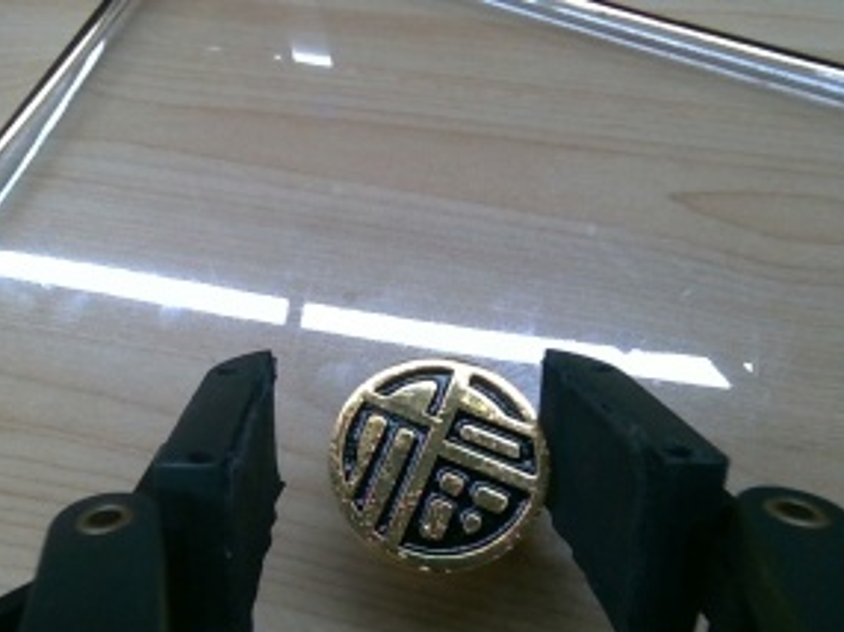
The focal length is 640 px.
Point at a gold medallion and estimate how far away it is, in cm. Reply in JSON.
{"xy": [441, 462], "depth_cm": 9.7}
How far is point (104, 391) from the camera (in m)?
0.135
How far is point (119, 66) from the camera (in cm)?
16.7
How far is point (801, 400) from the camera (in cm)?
12.4
